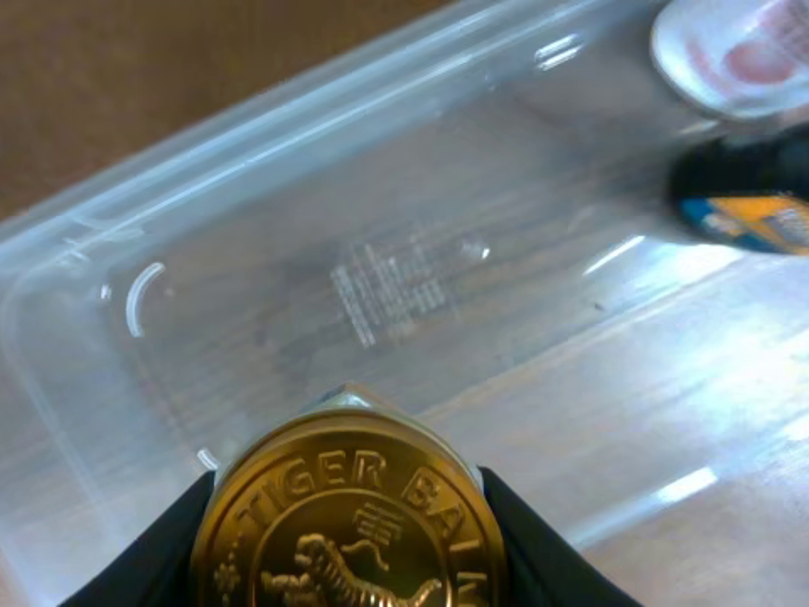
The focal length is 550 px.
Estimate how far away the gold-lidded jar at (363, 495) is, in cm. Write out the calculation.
Physical size ≈ 3.6 cm
Edges: (213, 495), (482, 495)
Apparent size = 482 - 213 = 269 px
Depth = focal length × physical size / apparent size = 550 × 3.6 / 269 = 7.4 cm
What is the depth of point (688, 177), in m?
0.225
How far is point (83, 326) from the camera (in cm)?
22.8
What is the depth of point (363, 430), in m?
0.074
